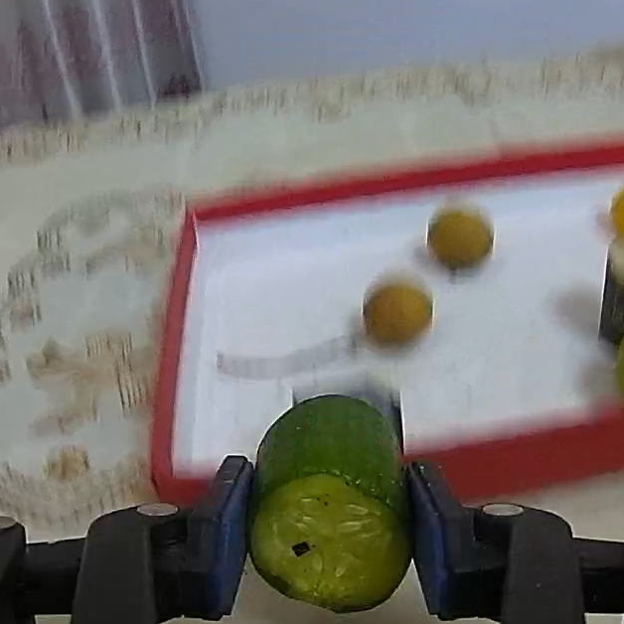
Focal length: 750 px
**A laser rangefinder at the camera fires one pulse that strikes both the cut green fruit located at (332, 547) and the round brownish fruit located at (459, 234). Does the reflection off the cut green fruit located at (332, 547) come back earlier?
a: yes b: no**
a

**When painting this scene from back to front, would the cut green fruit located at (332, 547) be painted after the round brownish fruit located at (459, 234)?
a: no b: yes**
b

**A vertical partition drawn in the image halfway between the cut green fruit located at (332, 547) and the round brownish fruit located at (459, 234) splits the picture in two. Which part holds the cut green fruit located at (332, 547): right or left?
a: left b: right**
a

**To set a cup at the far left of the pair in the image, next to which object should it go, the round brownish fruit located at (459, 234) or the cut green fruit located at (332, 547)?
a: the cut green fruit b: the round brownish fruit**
a

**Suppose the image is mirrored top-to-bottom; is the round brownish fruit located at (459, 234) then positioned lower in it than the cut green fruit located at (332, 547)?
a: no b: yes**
b

